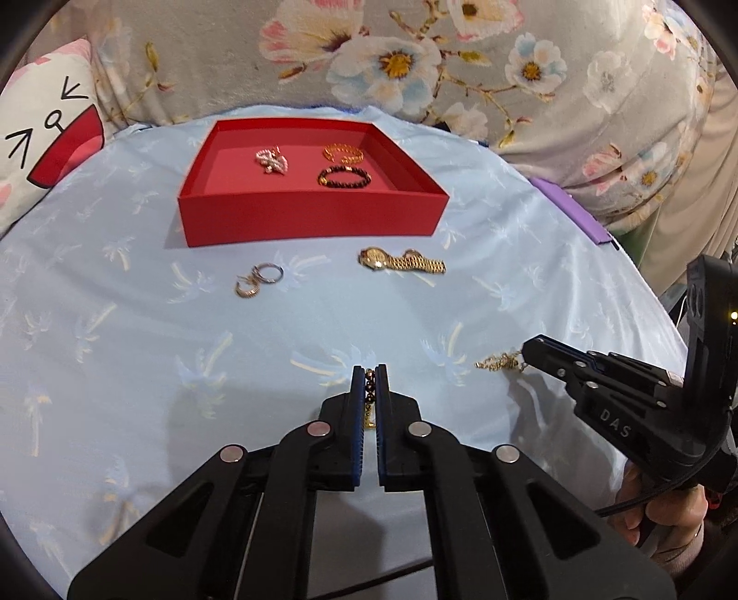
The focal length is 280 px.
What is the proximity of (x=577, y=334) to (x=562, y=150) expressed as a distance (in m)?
0.586

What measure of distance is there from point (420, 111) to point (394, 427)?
64.2 centimetres

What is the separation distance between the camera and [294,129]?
360 millimetres

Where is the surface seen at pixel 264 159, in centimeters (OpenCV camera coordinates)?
(-13.3, -17.8, 31.2)

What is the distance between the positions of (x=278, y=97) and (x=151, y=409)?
1.850 feet

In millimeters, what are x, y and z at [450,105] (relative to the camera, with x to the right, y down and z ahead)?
(180, -432, 506)

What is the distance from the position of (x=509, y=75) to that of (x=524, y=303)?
541 mm

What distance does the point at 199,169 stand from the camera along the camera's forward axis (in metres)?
0.231

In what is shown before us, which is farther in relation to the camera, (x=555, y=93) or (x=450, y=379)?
(x=555, y=93)

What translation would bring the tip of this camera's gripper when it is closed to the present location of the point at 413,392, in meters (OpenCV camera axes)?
(0.028, 0.022, 0.037)

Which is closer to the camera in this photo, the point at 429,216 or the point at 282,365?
the point at 282,365

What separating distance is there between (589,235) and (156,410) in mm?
754

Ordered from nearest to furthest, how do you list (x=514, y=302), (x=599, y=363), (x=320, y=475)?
(x=320, y=475) → (x=599, y=363) → (x=514, y=302)

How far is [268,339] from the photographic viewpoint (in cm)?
16.9

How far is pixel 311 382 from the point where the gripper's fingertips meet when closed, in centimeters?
4.4

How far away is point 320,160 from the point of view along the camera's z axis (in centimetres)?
35.9

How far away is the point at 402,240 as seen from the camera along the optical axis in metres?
0.274

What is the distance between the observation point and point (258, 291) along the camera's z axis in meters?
0.192

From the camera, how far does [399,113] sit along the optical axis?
51.9cm

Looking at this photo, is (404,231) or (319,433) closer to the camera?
(319,433)

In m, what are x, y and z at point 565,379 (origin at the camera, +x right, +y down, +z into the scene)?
(0.121, 0.049, 0.139)

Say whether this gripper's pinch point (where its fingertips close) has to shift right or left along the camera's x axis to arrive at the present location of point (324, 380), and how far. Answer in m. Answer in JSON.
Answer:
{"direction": "left", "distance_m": 0.026}

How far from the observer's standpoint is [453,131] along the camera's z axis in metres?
0.565

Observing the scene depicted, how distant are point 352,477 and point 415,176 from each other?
310mm

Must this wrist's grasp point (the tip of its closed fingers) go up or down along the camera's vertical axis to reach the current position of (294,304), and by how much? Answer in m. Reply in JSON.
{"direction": "up", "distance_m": 0.031}

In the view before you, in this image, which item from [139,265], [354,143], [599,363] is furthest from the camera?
[354,143]

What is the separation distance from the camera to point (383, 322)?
0.656 feet
